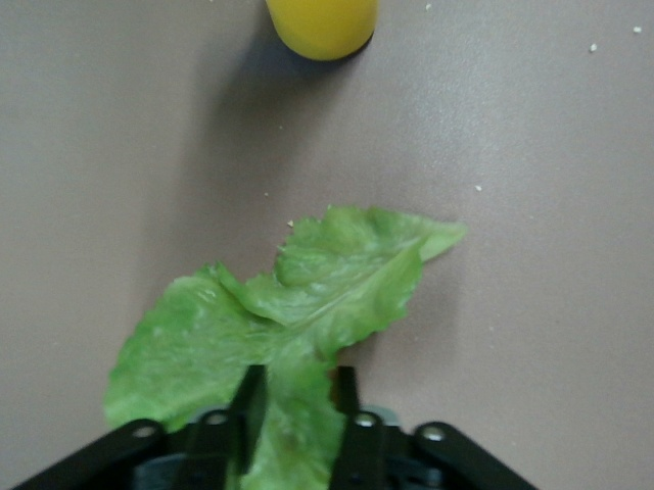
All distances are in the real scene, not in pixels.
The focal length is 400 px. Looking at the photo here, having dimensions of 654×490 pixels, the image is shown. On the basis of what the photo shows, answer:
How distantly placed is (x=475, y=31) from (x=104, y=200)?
184mm

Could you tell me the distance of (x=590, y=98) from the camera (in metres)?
0.169

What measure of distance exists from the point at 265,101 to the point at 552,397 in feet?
0.573

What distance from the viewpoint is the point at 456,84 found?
174mm

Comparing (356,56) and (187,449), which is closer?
(187,449)

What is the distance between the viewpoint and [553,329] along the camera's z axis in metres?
0.160

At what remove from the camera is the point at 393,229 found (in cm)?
16.0

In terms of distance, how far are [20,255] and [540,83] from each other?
245mm

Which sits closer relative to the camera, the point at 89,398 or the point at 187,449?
the point at 187,449

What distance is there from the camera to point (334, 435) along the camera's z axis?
0.137m

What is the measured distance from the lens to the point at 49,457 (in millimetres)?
168

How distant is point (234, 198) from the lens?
175 mm

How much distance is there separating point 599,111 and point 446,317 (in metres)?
0.110

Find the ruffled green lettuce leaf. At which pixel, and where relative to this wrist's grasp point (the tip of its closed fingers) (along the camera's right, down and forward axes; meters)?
[296, 306], offset (-0.002, -0.036, -0.010)

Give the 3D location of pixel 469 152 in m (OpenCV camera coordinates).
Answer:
(0.060, -0.041, 0.170)

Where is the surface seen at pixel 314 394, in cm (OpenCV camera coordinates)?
(-0.6, 5.3, 14.2)

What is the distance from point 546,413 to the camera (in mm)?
156

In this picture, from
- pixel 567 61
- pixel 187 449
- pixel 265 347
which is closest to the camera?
pixel 187 449
